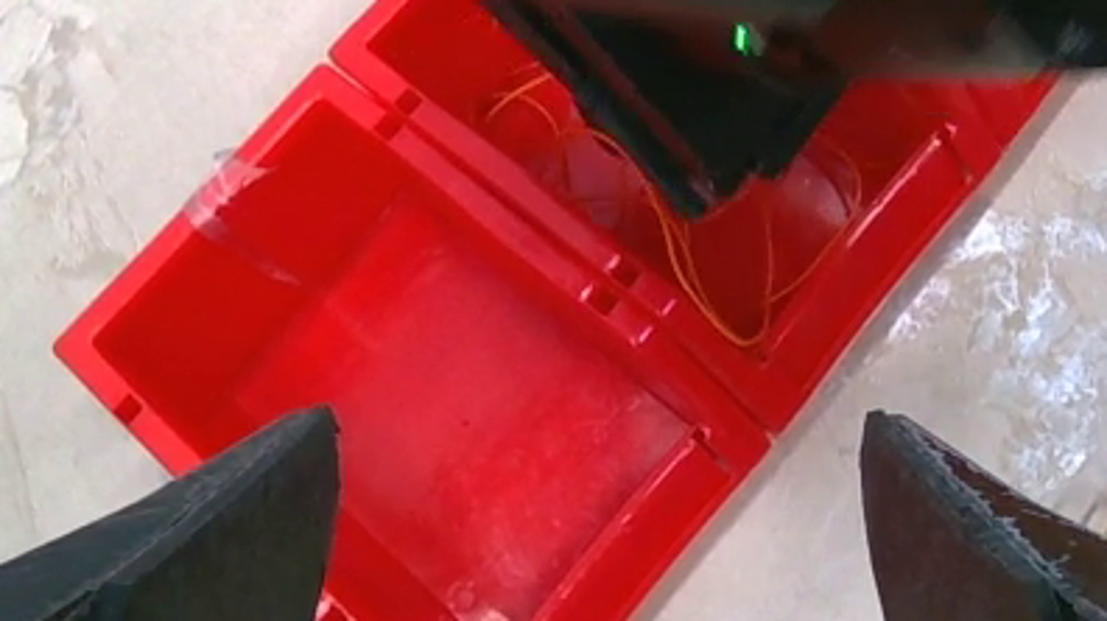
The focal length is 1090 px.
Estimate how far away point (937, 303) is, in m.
0.37
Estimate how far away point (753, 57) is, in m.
0.22
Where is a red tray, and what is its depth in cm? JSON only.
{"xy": [540, 448], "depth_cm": 37.2}
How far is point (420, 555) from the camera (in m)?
0.36
